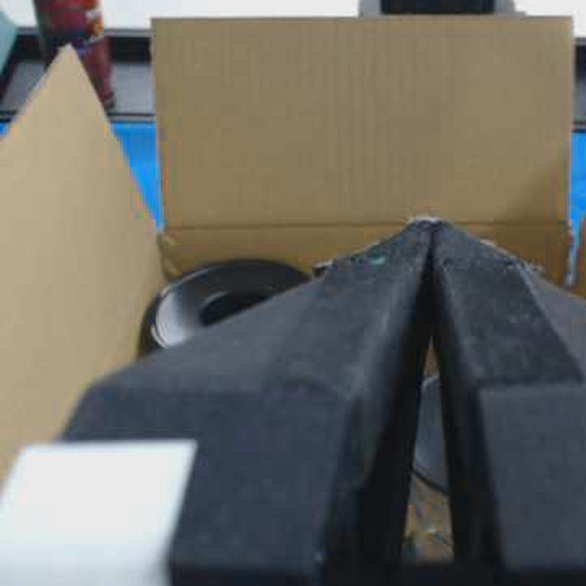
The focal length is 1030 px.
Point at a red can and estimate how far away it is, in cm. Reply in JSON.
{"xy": [68, 8], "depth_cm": 70.8}
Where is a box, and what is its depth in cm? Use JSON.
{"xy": [309, 133], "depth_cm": 48.2}
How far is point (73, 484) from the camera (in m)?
0.067
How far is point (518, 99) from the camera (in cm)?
47.7
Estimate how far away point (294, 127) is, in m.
0.481
